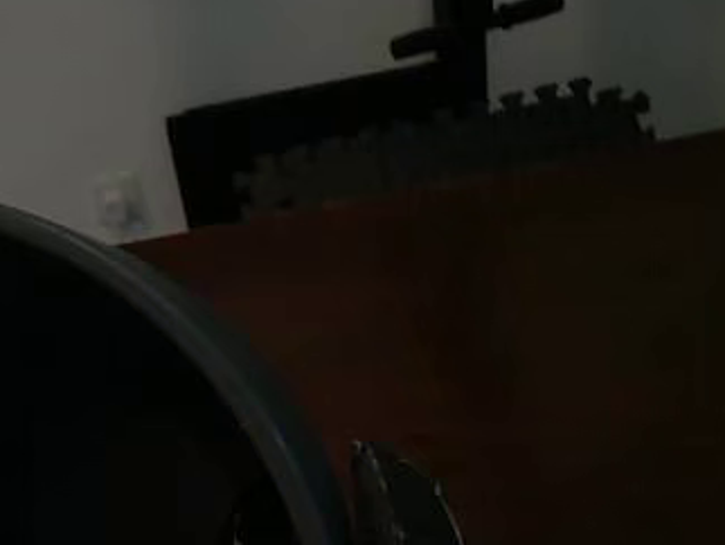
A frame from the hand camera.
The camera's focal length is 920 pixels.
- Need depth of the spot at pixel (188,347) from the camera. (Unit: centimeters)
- Depth: 8.5 cm.
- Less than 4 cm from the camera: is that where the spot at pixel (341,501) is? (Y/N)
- N
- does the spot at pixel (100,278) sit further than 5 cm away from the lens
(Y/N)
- Y
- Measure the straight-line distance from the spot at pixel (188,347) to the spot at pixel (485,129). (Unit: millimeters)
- About 1149 mm, straight-line.
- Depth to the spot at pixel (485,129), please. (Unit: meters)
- 1.208 m or so.
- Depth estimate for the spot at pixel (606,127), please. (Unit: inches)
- Somewhere near 48.3 in.
